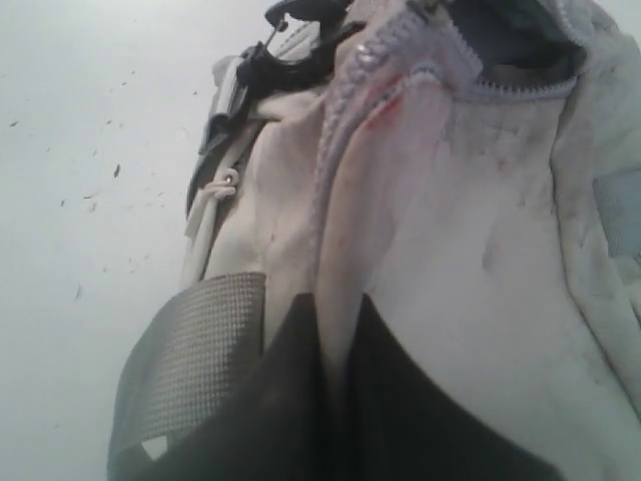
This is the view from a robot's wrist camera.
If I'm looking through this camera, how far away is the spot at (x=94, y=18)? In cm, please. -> 34.8 cm.
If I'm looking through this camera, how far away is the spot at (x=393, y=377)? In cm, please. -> 8.2 cm.
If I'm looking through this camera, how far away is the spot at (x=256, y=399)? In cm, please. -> 7.8 cm.
